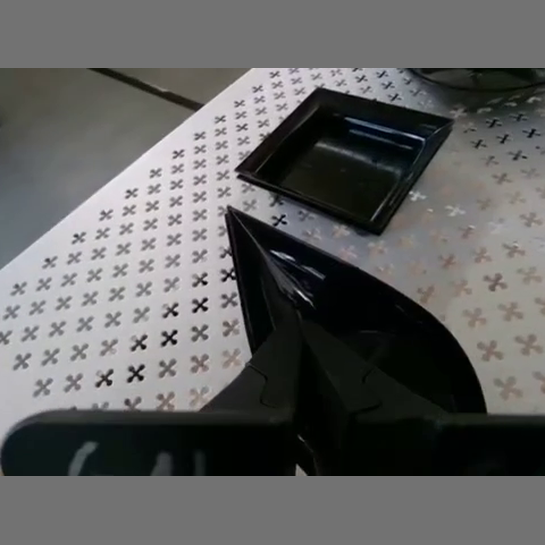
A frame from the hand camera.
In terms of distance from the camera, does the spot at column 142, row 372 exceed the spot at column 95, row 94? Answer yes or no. No
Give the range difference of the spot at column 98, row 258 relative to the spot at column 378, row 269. 30 mm
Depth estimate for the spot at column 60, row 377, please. 121 mm
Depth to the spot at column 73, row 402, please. 115 mm
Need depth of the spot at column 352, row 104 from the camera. 150 mm
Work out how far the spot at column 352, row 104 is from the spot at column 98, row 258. 120 mm
